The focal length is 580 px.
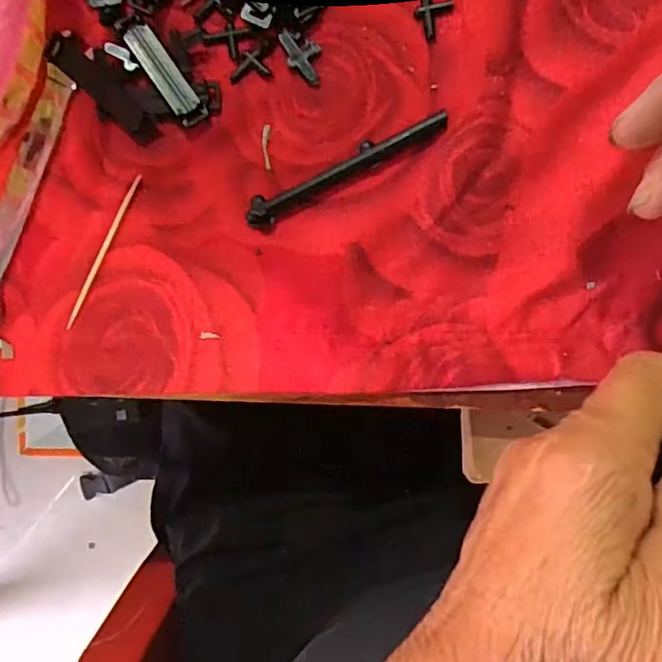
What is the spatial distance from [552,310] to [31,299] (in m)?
0.195

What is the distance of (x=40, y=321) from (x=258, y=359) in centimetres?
8.5

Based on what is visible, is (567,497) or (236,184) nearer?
(567,497)

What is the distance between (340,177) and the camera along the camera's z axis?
218 mm

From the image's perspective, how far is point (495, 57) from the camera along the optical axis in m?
0.208

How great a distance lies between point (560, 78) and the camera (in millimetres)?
208

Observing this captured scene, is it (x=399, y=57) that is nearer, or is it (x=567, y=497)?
(x=567, y=497)

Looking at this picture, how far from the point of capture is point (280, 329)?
0.709 feet

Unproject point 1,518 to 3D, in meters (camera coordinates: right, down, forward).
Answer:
(-0.417, 0.237, 0.734)

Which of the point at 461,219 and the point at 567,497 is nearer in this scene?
the point at 567,497

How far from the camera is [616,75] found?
0.207 meters

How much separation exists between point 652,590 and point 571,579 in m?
0.017

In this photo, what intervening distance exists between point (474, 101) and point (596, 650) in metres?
0.173

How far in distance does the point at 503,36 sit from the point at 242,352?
148 millimetres

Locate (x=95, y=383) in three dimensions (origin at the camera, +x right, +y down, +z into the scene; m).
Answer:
(-0.089, 0.020, 0.219)

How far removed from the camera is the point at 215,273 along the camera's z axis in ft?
0.713

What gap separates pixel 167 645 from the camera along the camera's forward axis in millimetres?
296

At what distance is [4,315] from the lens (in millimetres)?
221

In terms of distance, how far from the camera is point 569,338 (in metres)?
0.211

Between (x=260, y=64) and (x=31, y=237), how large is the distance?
10.8 cm

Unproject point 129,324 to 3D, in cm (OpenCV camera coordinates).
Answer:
(-7.6, -0.3, 21.8)
